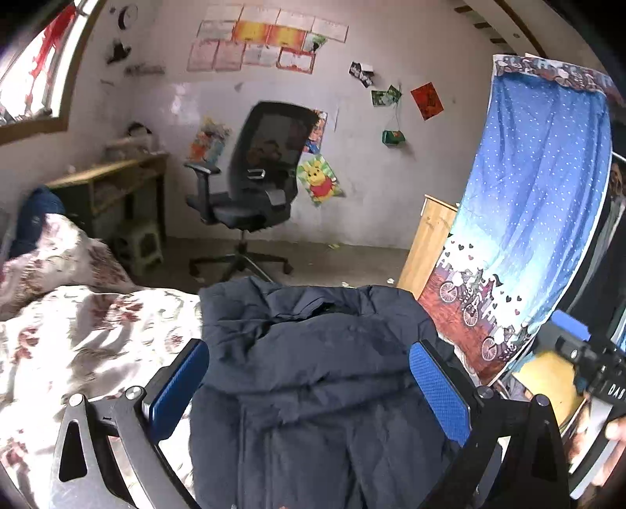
<question>The spot at pixel (204,240): how much farther than the dark jacket located at (313,376)? A rough figure will do.</question>
<answer>146 cm</answer>
<question>Estimate the distance between the camera and the spot at pixel (364,435). A rough figure will do.</question>
<answer>28 cm</answer>
<question>Is the spot at pixel (227,78) nearer the camera than the spot at pixel (344,395) is?</question>
<answer>No</answer>
<question>Quick one: the spot at pixel (332,335) nearer the lens than the spot at pixel (148,259)?</question>
<answer>Yes</answer>
